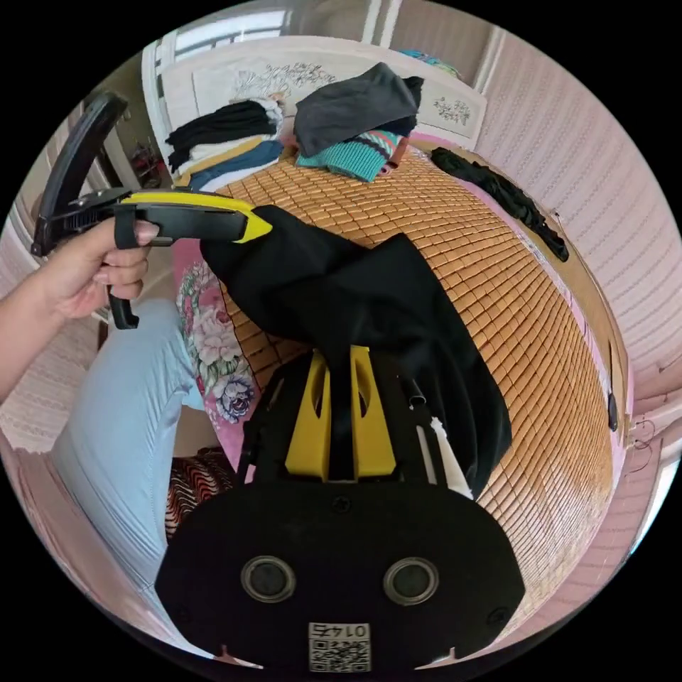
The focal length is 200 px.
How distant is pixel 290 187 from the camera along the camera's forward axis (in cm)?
37.1

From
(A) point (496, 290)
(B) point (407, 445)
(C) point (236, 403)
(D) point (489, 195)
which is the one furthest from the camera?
(D) point (489, 195)

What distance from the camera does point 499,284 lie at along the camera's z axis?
32.9cm

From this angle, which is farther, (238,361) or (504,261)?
(504,261)

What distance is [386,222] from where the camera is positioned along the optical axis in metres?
0.348

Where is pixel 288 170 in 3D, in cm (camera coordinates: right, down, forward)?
(-14.4, -47.6, 40.4)

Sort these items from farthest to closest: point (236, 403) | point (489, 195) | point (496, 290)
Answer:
point (489, 195) → point (496, 290) → point (236, 403)

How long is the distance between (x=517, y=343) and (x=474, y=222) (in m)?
0.343

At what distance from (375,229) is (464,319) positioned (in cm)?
22.7

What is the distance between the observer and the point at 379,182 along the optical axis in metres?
0.406

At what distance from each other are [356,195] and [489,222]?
0.404 m

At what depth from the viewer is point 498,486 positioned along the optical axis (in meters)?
0.200

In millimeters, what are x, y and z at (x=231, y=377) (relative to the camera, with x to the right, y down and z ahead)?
(-140, 38, 229)

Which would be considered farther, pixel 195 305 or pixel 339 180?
pixel 339 180

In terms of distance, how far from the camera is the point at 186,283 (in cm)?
27.2

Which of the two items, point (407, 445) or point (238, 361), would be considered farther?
point (238, 361)

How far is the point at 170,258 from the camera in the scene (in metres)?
0.300

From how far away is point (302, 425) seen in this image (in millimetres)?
71

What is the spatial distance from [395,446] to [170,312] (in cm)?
37.1

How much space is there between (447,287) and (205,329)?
383mm

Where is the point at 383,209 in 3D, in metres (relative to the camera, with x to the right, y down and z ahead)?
(0.089, -0.294, 0.362)

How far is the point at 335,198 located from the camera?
363 mm

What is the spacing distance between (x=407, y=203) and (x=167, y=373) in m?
0.575
